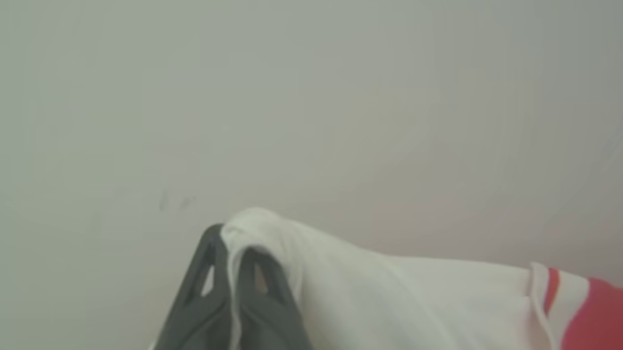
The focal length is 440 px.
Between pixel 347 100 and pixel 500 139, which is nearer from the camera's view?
pixel 347 100

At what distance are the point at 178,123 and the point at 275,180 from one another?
6.6 cm

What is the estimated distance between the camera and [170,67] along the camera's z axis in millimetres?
240

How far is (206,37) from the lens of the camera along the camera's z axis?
0.793ft

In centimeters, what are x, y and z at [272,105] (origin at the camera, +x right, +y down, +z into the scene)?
(-2.3, -4.0, 25.5)

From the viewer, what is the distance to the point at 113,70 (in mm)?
234

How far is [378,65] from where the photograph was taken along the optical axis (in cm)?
26.6

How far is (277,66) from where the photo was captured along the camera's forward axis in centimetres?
25.2

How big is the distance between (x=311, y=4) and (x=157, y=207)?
147 millimetres

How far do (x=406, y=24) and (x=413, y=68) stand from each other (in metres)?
0.025

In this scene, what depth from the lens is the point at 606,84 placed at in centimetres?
30.4

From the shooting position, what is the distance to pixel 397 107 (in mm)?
272

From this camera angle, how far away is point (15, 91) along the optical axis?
0.739 ft

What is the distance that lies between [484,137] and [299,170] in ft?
0.396

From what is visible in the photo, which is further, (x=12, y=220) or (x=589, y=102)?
(x=589, y=102)

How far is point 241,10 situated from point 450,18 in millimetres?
123

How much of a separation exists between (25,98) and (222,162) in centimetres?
11.5

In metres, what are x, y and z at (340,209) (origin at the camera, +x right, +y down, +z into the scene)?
(0.018, 0.022, 0.282)

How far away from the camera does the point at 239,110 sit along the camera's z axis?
25.2 cm

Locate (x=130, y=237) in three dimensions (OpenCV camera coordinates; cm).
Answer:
(-10.9, 3.7, 25.1)

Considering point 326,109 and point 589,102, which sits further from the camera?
point 589,102
